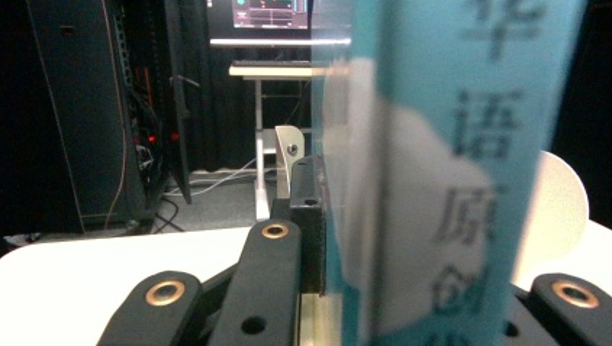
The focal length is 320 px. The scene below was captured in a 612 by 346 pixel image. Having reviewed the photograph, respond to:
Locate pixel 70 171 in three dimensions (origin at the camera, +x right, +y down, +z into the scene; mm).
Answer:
(-888, -5, 1177)

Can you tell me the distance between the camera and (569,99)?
1088 mm

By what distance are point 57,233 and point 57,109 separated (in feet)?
1.603

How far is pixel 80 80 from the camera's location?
1143 millimetres

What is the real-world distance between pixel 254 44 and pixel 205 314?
169.5 centimetres

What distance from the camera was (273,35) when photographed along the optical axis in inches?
63.78

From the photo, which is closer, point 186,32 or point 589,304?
point 589,304

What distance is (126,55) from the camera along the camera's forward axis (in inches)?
62.97

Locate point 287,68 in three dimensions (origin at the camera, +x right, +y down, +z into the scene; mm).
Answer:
(-83, -480, 1448)

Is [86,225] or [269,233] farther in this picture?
[86,225]

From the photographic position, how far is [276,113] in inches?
74.41

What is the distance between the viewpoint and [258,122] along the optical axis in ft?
5.609

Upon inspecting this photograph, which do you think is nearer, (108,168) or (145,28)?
(108,168)

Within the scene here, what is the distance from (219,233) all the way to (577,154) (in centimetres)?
125.5

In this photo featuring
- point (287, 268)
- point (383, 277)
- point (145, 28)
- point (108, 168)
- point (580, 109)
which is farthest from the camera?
point (145, 28)

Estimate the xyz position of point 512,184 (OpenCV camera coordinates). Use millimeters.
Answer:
(27, 2, 41)

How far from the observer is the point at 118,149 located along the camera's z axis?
125.7 centimetres

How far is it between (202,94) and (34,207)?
1.000 meters

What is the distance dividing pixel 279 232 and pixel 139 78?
1.993 m

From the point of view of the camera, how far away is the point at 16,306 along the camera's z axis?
0.300 meters

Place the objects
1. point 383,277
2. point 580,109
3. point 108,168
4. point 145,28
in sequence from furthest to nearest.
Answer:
point 145,28 → point 108,168 → point 580,109 → point 383,277

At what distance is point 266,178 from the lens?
204.7 cm

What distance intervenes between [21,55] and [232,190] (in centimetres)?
114.5
